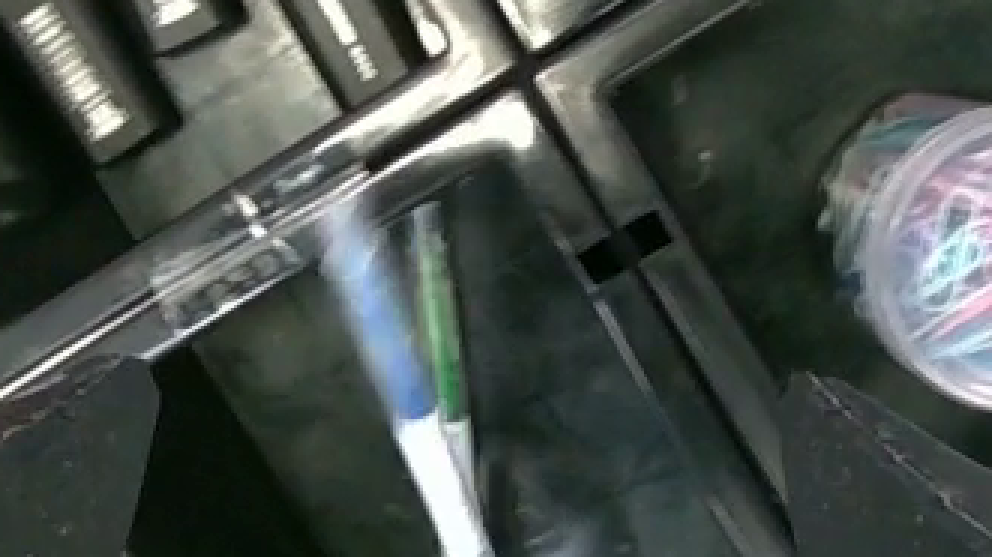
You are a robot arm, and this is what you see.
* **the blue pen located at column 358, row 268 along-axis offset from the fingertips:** 5 cm
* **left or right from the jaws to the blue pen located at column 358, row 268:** left
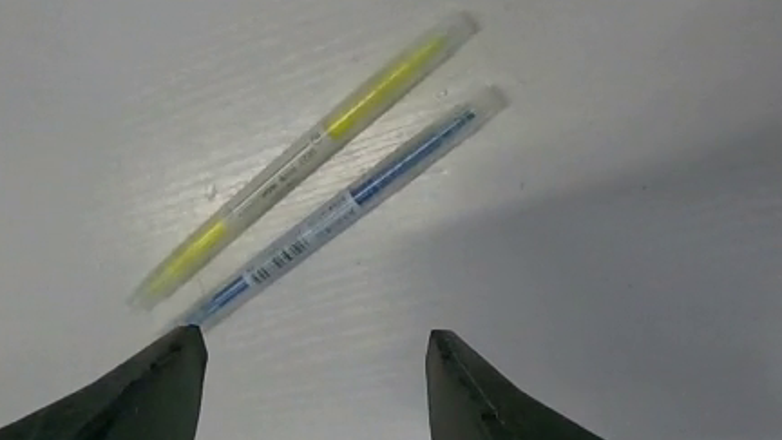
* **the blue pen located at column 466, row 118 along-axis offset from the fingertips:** 9 cm
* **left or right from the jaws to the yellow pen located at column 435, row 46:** right
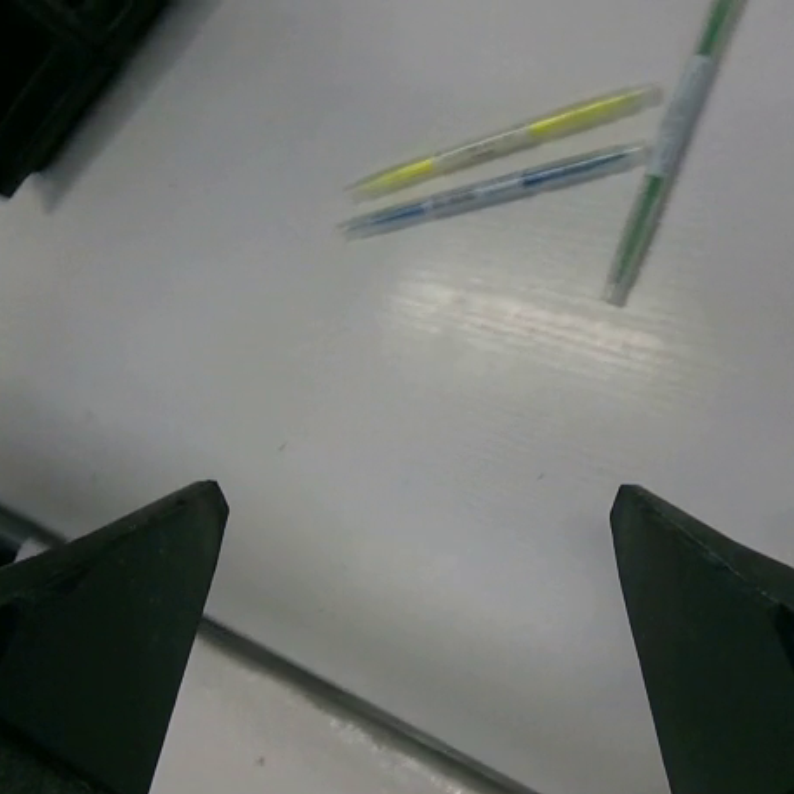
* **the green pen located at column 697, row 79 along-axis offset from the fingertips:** 19 cm
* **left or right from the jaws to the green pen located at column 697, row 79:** right
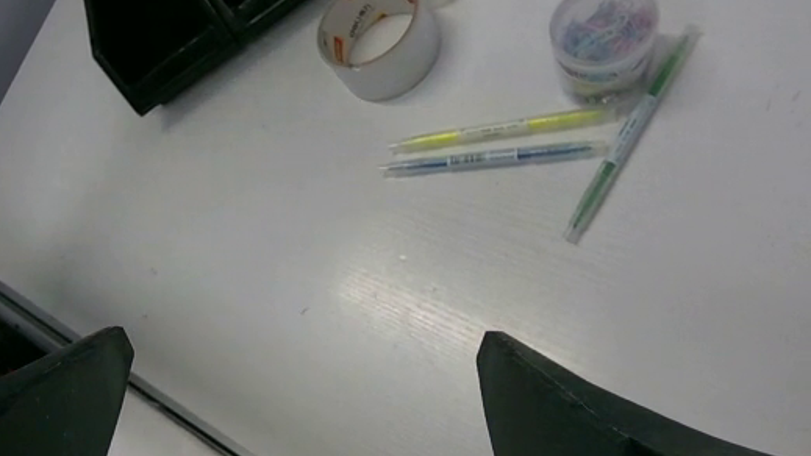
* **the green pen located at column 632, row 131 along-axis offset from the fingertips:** 22 cm
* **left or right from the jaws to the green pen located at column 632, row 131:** right
